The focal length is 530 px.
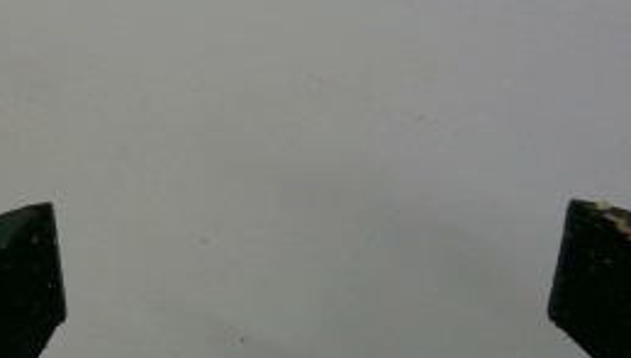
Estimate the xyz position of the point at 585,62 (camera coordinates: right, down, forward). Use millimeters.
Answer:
(121, -53, 255)

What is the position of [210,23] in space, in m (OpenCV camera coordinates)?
(-0.052, -0.077, 0.259)

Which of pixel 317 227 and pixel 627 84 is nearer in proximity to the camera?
pixel 317 227

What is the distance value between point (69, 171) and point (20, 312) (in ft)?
0.42

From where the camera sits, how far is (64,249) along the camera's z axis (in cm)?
16.6

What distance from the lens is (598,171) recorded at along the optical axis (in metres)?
0.21

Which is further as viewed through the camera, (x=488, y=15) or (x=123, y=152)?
(x=488, y=15)

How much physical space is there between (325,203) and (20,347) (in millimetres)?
126

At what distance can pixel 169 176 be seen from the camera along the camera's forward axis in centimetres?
19.0

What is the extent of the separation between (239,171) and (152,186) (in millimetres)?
32

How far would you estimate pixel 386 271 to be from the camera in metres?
0.17

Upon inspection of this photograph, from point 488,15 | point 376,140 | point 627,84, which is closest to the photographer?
point 376,140

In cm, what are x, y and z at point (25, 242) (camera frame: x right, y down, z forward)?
(-4.3, 0.9, 7.5)

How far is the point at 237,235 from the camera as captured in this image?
0.18 m

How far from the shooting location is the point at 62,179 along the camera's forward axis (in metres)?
0.18

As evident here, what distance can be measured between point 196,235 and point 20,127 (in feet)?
0.30

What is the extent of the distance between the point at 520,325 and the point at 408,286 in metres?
0.03

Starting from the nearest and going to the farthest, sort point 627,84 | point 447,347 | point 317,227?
point 447,347
point 317,227
point 627,84

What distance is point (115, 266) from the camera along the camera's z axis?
0.16 meters

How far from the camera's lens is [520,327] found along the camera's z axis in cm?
16.2

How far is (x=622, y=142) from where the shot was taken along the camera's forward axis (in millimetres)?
220

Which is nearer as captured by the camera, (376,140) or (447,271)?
(447,271)

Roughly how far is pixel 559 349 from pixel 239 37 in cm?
18.3
